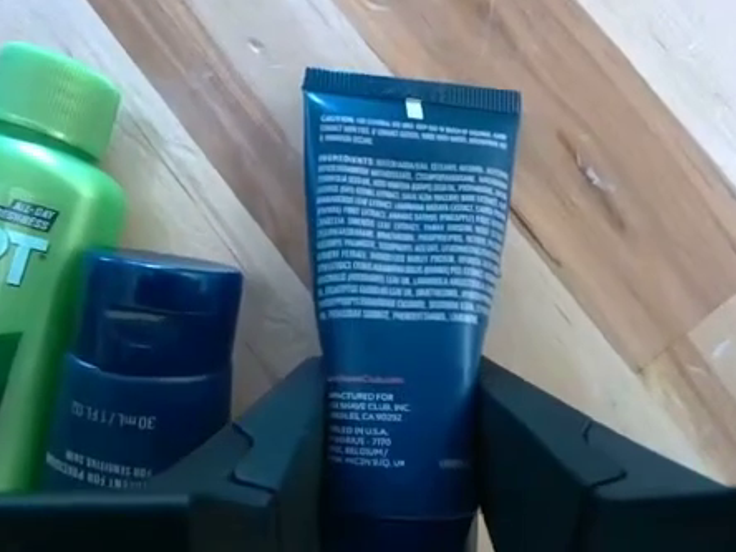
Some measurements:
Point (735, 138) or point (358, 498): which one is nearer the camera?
point (358, 498)
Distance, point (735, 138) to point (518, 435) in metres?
0.088
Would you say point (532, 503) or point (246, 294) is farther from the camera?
point (246, 294)
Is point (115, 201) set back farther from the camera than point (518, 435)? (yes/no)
Yes
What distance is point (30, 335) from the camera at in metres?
0.088
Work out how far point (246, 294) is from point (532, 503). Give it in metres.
0.068
